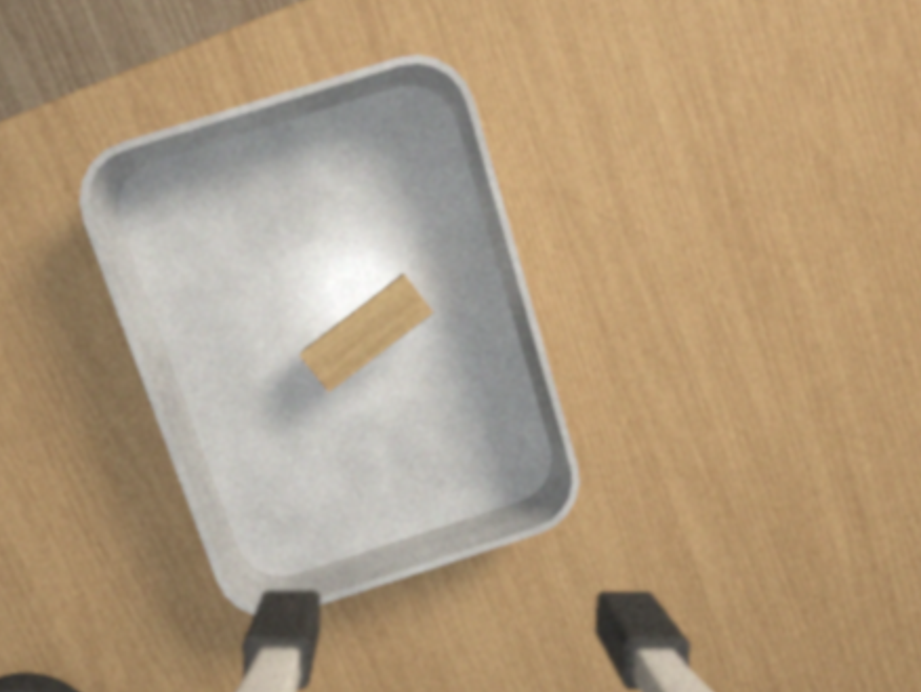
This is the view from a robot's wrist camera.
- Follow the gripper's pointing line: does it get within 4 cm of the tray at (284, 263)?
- no
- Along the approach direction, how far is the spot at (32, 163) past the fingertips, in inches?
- Roughly 11.3 in.
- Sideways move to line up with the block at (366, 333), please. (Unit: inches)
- Maybe 1.0 in to the left.
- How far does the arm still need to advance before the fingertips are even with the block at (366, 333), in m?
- Something like 0.264 m.
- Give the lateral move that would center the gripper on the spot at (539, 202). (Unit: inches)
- Probably 2.9 in to the right.
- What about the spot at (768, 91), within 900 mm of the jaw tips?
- yes
